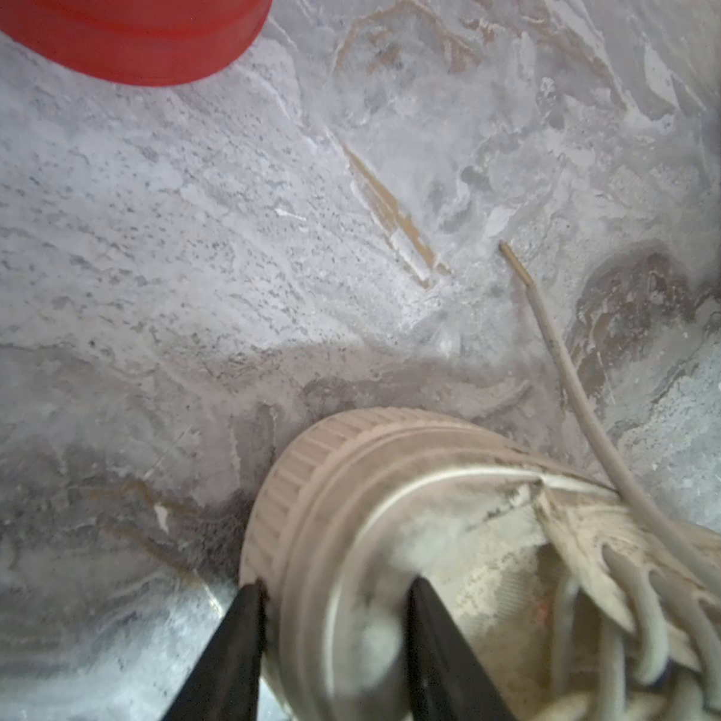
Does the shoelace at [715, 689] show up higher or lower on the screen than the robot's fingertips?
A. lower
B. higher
A
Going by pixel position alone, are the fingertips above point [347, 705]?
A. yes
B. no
A
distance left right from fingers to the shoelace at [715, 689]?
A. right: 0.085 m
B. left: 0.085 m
A
